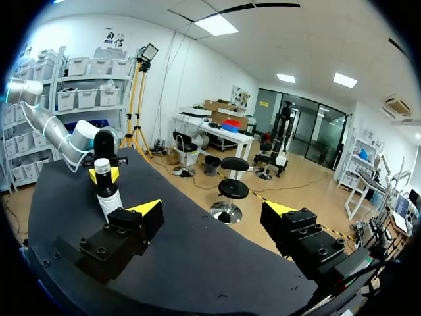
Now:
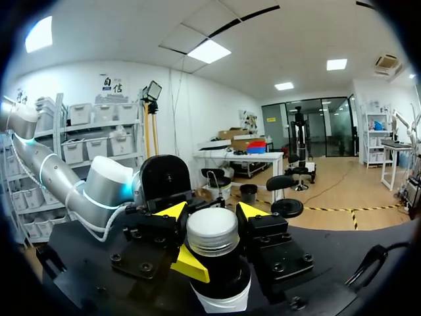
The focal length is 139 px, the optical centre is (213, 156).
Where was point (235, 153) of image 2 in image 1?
[209, 124]
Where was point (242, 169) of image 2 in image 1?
[217, 141]
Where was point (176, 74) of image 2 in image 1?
[180, 37]
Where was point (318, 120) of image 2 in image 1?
[309, 122]
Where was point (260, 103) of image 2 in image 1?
[259, 85]
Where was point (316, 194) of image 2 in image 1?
[275, 188]
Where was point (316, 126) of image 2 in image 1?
[305, 126]
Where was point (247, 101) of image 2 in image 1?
[245, 79]
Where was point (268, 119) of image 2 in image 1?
[261, 102]
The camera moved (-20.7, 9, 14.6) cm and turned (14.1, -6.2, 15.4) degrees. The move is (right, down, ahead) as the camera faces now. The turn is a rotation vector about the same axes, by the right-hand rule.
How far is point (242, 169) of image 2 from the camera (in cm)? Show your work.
Same point in image 1: (217, 141)
Lens distortion: small
With the camera's turn undone = (217, 141) rotated by (-14.1, 6.2, -15.4) degrees = (233, 172)
Disparity in x = 233 - 242 = -9 px, too small to triangulate
Estimated depth ≈ 320.0 cm
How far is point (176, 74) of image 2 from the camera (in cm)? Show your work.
Same point in image 1: (180, 37)
Lens distortion: too large to triangulate
Estimated depth ≈ 246.6 cm
